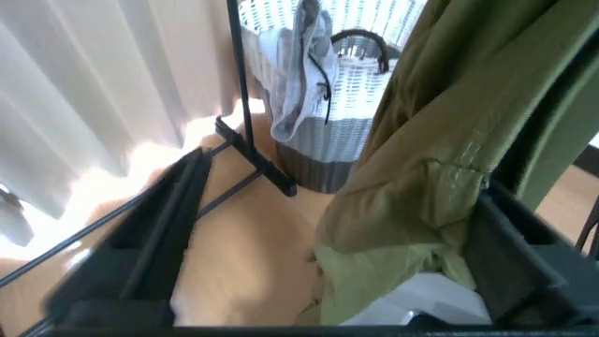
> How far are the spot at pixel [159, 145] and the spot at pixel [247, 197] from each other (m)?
0.312 m
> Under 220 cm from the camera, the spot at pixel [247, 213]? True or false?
True
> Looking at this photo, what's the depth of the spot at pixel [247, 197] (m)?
0.911 m
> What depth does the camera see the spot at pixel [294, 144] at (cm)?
78.1 cm
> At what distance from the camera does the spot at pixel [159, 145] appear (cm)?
93.5 cm
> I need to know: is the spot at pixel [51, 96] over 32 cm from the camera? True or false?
True
